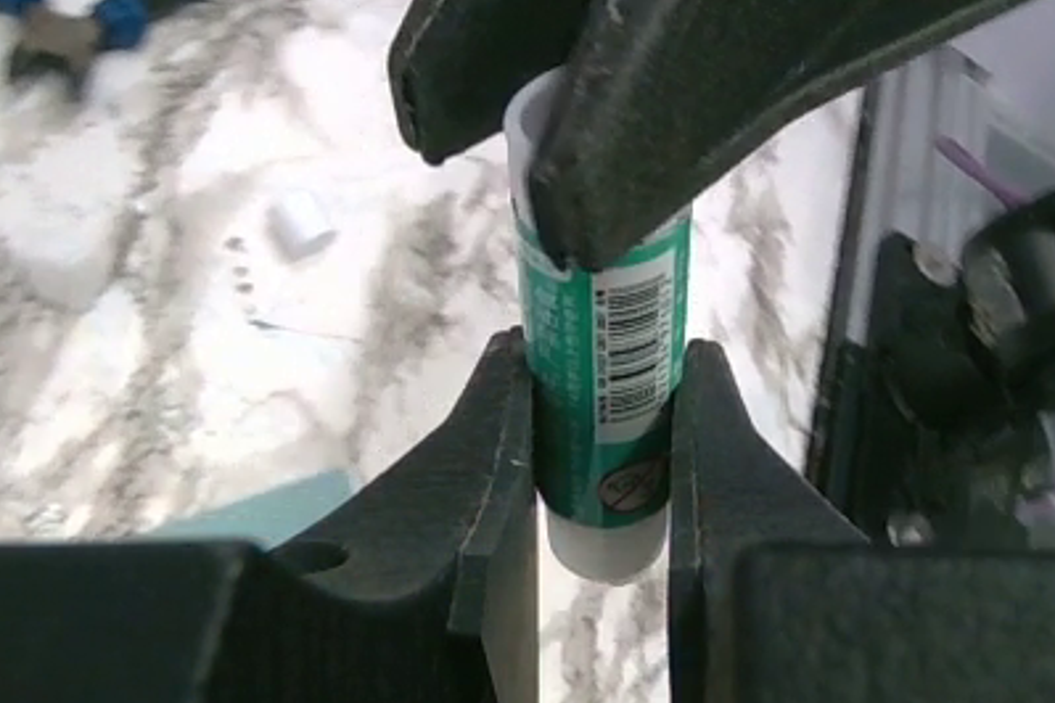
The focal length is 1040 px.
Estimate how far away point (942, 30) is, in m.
0.119
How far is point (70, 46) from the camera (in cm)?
39.5
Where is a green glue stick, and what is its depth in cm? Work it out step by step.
Pixel: (606, 331)
Edges: (528, 332), (683, 319)
Span in the image = sqrt((683 - 528)^2 + (332 - 319)^2) = 156 px
Real span: about 1.8 cm
Depth = focal length * real span / span in the image = 1040 * 1.8 / 156 = 12.0 cm
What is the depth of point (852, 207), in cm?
62.7
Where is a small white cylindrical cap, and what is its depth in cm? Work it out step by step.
Pixel: (300, 225)
Edges: (284, 193), (314, 253)
Span in the image = sqrt((314 - 284)^2 + (253 - 193)^2) = 67 px
Real span: about 2.6 cm
Depth = focal length * real span / span in the image = 1040 * 2.6 / 67 = 40.4 cm
